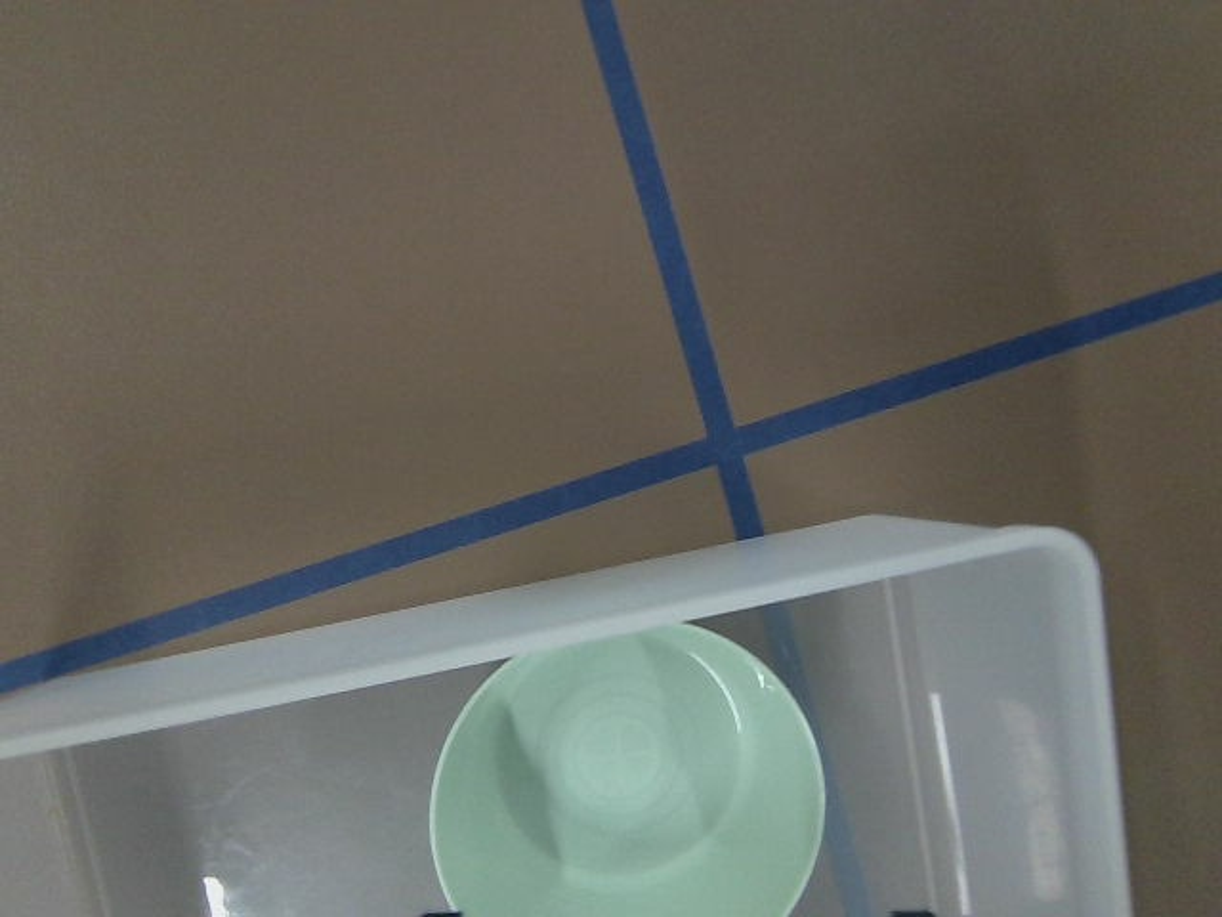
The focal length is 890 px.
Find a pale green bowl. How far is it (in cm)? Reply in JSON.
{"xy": [625, 774], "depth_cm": 31.2}
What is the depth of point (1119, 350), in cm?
31.4
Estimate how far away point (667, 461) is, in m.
0.31
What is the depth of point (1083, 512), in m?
0.32
